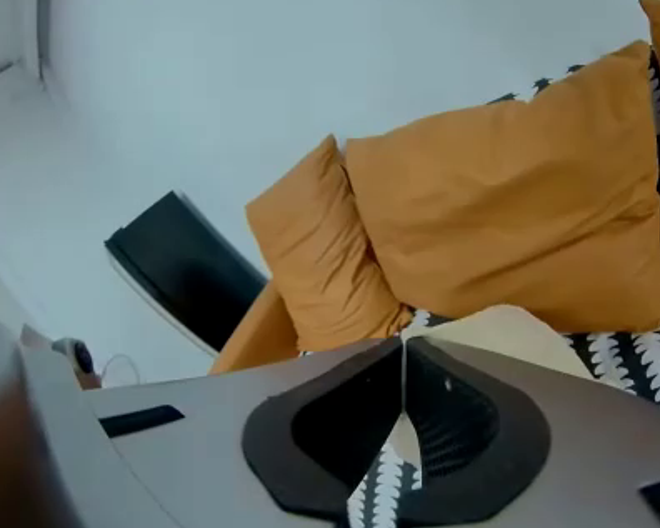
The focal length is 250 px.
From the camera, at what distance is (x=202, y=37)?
0.514 metres

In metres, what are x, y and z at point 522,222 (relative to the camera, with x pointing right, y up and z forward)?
(0.218, 0.042, 0.231)

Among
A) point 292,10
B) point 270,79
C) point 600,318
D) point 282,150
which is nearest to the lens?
point 600,318

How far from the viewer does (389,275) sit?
51.4cm

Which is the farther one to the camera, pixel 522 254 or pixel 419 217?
pixel 419 217

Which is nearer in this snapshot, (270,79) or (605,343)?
(605,343)

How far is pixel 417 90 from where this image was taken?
0.392 metres

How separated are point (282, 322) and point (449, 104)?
69.9 cm

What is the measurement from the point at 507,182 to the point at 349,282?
385 millimetres

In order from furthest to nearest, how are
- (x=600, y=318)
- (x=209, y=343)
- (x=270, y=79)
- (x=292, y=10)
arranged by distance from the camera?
(x=209, y=343), (x=270, y=79), (x=292, y=10), (x=600, y=318)

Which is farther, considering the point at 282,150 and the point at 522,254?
the point at 282,150

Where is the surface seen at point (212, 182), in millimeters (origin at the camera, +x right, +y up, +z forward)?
(-478, 304, 978)

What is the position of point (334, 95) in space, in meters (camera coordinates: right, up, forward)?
(-0.009, 0.364, 0.484)

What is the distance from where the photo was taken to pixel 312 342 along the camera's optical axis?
663 mm

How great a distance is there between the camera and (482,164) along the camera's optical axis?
241 mm

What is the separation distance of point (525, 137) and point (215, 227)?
4.350 feet

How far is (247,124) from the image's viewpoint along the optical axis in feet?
2.180

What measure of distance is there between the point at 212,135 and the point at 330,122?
0.469 metres

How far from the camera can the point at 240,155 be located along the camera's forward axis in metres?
0.780

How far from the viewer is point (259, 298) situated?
79.4 centimetres

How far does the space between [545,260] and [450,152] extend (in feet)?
0.617

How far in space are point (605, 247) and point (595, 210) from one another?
0.166 ft

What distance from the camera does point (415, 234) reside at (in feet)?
1.216
